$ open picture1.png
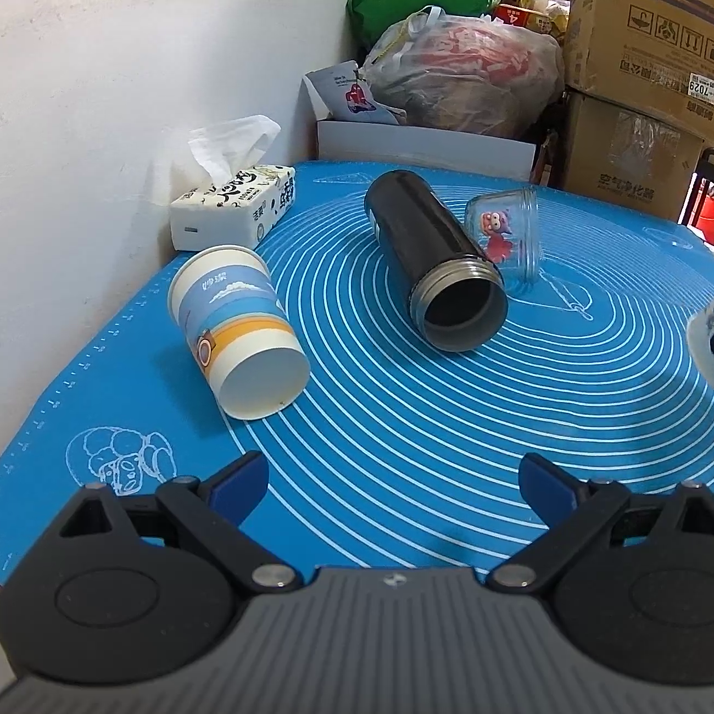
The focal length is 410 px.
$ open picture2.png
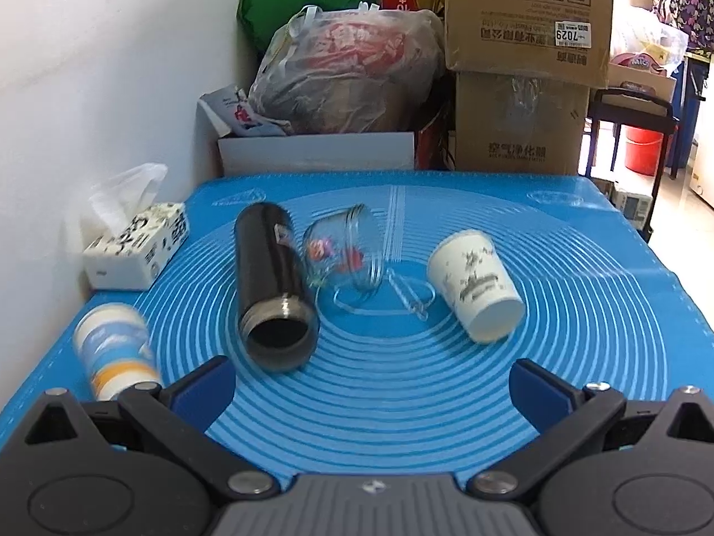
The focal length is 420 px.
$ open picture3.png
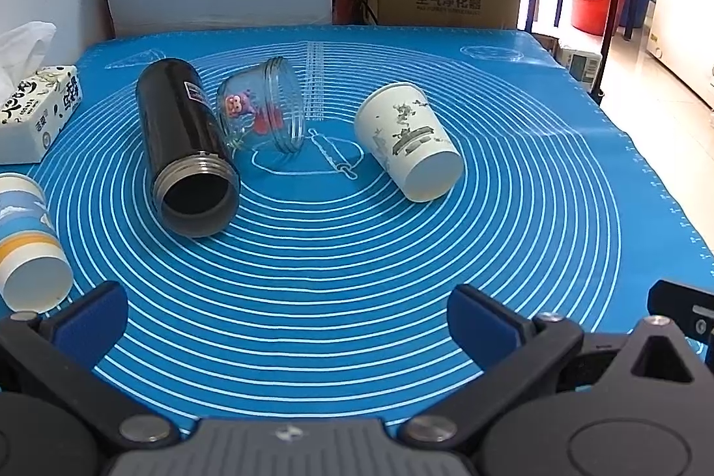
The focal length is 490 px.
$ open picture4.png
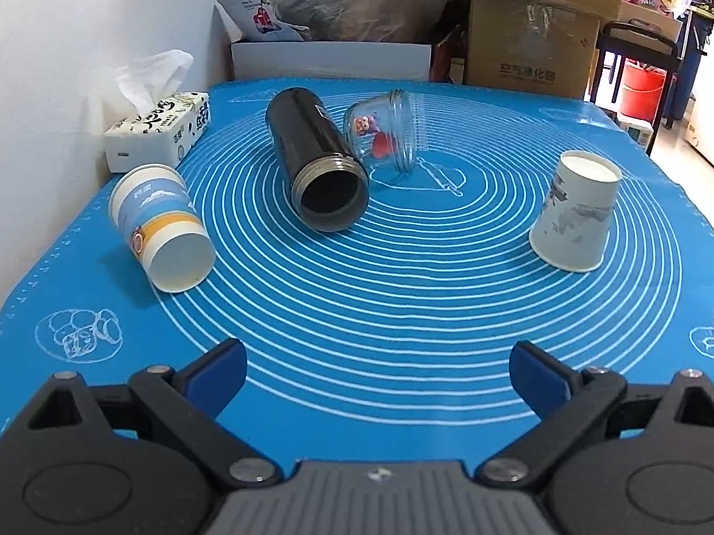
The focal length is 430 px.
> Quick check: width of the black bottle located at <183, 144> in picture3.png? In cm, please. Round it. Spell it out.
six centimetres
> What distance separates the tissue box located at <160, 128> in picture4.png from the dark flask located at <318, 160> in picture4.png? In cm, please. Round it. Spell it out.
twenty-one centimetres
